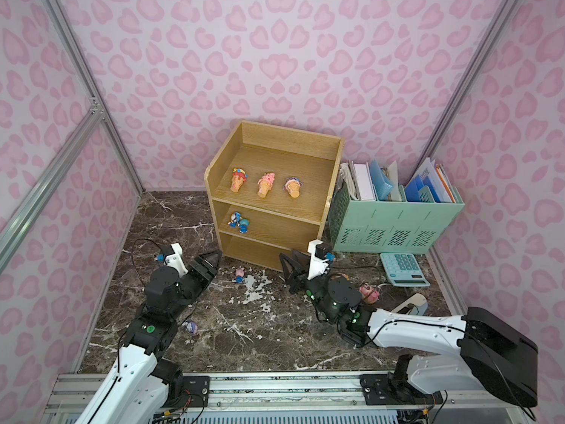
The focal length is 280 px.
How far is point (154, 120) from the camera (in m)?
1.03
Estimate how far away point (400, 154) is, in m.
1.15
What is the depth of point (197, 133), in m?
1.07
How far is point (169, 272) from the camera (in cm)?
58.6
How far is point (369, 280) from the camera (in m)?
0.96
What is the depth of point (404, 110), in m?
1.00
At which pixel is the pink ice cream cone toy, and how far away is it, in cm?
(264, 184), 75.7 cm
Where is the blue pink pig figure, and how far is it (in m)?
(240, 272), 0.955 m
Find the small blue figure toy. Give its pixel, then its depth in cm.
(235, 217), 88.4 cm
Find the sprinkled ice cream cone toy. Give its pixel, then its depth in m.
(239, 176), 0.772 m
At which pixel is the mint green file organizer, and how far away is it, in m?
(356, 225), 0.909 m
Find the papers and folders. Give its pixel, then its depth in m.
(368, 181), 0.881 m
